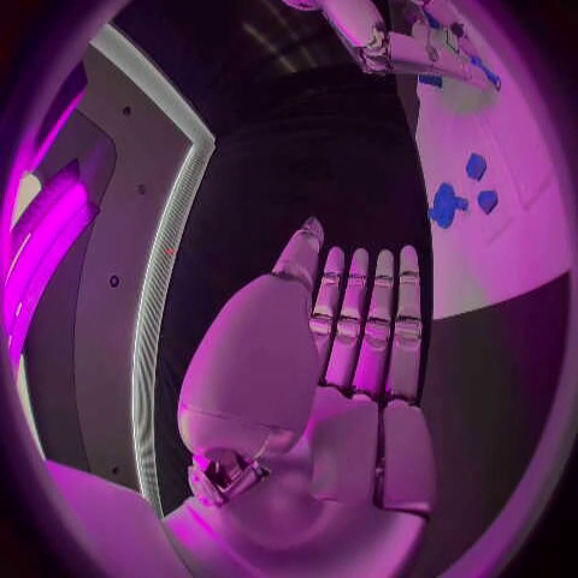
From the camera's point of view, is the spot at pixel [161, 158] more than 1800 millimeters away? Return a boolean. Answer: false
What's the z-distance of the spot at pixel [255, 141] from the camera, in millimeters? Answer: The depth is 985 millimeters.
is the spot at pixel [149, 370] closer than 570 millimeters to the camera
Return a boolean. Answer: false
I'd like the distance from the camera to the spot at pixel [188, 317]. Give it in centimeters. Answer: Close to 89.0 centimeters.
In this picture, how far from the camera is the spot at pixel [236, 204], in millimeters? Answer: The camera is 904 millimeters from the spot at pixel [236, 204].
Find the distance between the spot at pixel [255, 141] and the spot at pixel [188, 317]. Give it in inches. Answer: 42.4 inches or so.
